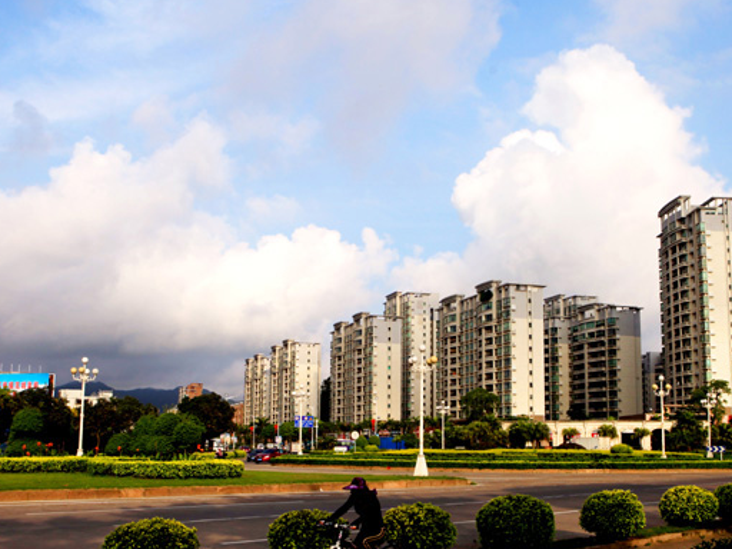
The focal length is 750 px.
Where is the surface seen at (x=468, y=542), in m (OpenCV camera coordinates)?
(1.87, 4.90, 13.71)

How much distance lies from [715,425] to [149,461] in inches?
2658

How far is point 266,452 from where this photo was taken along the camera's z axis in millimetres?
62793

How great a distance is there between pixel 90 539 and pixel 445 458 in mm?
34860

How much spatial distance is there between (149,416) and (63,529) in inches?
768

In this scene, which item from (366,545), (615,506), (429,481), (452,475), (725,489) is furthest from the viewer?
(452,475)

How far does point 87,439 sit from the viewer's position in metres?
74.6

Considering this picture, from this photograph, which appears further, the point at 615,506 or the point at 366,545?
the point at 615,506

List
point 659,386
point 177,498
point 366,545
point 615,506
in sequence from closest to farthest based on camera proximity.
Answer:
point 366,545
point 615,506
point 177,498
point 659,386

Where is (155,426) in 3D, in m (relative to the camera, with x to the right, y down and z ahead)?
(-9.23, 6.66, 33.04)

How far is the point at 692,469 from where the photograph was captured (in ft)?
150

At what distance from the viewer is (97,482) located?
82.2 feet

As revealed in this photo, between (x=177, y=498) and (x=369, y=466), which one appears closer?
(x=177, y=498)

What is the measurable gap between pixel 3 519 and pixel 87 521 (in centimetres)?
189

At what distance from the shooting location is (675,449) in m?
75.7

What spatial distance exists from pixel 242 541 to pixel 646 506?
12682mm

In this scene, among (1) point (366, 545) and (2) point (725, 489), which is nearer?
(1) point (366, 545)

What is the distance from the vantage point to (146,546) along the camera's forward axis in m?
8.71

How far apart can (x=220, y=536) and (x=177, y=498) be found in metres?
9.26

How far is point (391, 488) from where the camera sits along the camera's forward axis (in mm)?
27904

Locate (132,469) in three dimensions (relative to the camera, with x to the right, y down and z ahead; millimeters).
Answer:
(-8496, 7090, 27470)

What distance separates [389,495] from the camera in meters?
24.8

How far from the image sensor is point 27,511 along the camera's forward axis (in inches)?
748
